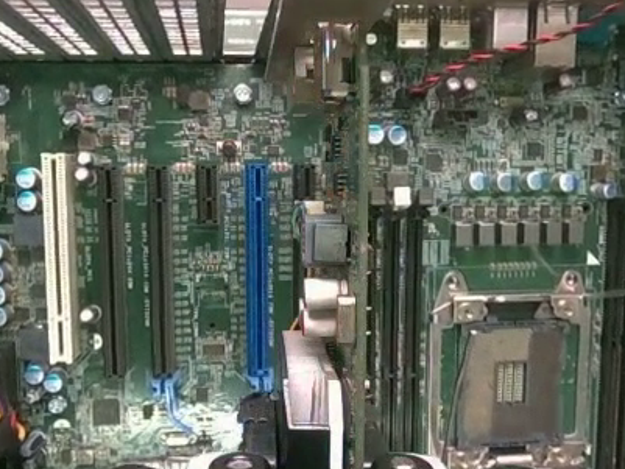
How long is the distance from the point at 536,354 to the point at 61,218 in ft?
0.710

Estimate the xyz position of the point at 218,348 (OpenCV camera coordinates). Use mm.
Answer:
(-41, 50, 265)

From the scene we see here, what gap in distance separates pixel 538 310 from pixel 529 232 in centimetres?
3.7

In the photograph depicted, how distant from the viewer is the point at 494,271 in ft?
0.921

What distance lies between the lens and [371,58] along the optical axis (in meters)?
0.264

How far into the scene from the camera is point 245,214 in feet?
0.858

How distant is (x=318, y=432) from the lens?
0.376ft

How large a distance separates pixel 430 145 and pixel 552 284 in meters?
0.085

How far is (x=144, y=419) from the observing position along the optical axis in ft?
0.860

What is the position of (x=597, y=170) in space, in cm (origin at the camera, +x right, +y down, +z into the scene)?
(12.8, -2.9, 28.4)

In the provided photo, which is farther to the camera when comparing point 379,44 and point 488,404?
point 488,404

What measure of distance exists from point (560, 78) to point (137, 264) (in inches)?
7.73

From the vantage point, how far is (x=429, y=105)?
10.63 inches

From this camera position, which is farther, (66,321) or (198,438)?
(198,438)

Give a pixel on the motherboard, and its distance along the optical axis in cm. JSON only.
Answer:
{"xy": [164, 245], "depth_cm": 25.2}

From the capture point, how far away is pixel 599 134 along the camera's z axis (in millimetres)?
284

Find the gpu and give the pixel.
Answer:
(314, 324)

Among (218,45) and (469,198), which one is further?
(469,198)

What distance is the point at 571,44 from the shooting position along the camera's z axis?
0.811ft
